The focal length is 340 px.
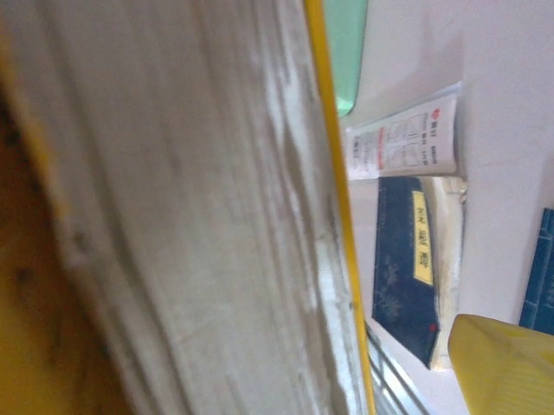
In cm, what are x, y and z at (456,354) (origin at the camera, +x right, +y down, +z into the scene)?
(4.9, 4.0, 9.1)

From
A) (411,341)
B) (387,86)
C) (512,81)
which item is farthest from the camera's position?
(387,86)

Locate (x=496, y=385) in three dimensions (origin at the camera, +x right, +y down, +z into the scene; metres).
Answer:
(0.050, 0.040, 0.075)

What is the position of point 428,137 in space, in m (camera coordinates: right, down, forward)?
(0.157, -0.071, 0.345)

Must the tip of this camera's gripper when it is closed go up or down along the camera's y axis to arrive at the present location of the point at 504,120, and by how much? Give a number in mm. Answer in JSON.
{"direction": "up", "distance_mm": 104}

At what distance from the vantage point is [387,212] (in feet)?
1.34

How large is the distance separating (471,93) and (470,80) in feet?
0.04

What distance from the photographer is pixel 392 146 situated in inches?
15.99

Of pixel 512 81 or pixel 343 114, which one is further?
pixel 343 114

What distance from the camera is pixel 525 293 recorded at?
0.25m

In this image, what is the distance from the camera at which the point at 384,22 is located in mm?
441

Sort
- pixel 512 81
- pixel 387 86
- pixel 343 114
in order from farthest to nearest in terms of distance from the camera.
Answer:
pixel 343 114 > pixel 387 86 > pixel 512 81

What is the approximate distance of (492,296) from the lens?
0.28 metres

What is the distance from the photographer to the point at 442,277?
320mm

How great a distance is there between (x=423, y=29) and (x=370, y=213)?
0.23 m

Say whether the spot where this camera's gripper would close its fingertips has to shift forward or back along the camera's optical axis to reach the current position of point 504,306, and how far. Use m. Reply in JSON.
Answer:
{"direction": "forward", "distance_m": 0.177}

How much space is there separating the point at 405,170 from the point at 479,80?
0.12m

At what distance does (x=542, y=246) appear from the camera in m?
0.24

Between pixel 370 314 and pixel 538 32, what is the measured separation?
351 mm

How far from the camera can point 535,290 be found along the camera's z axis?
0.24m

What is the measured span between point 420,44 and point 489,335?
379mm

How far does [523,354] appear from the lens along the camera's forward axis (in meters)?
0.07

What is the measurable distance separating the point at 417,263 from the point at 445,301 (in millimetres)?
46

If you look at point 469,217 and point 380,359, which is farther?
point 380,359

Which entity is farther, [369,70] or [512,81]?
[369,70]

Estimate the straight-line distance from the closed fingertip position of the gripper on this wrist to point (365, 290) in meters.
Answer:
0.41

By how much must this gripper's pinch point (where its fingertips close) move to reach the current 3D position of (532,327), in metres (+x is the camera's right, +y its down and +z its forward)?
(0.184, 0.053, 0.147)
